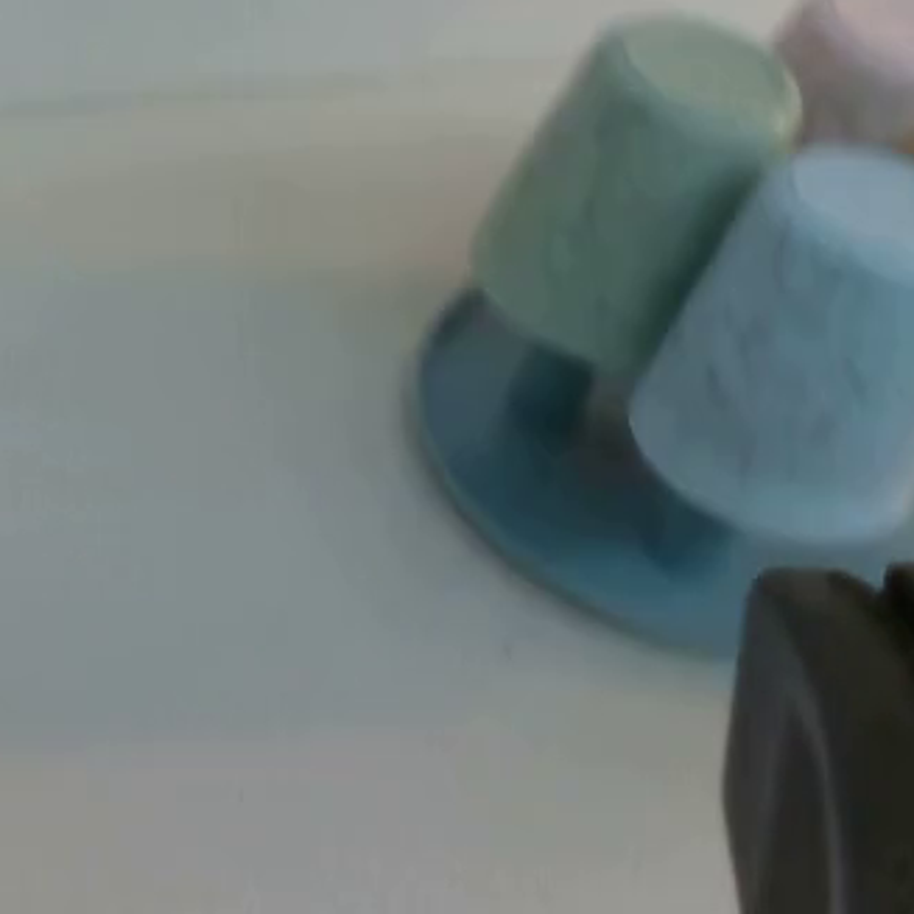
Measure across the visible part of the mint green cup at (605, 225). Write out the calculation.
True span ≈ 10.4 cm
Opposite edges: (532, 336), (733, 33)
Apparent span = √((733 − 532)² + (336 − 33)²) = 364 px
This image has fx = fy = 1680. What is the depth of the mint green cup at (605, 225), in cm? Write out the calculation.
Distance from the camera = focal length × true span ÷ apparent span = 1680 × 10.4 ÷ 364 = 48.0 cm
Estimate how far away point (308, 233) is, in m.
0.622
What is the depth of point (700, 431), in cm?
45.0
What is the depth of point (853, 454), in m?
0.432
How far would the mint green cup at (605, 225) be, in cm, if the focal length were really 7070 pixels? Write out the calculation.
Distance from the camera = focal length × true span ÷ apparent span = 7070 × 10.4 ÷ 364 = 202.0 cm
